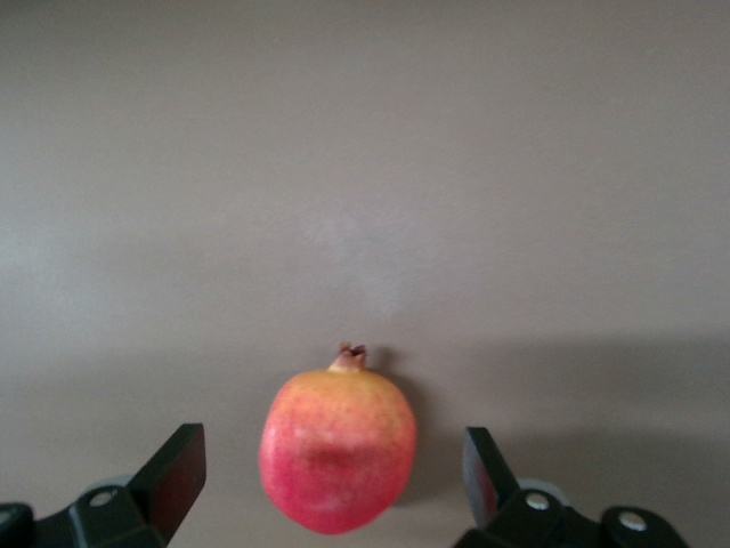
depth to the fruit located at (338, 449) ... 18.8 cm
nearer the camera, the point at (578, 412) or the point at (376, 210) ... The point at (578, 412)
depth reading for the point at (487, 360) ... 23.9 cm
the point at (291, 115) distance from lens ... 27.9 cm
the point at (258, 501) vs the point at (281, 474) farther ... The point at (258, 501)
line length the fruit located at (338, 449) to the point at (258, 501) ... 12.0 cm
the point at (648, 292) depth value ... 22.0 cm
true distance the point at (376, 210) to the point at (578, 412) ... 15.4 cm
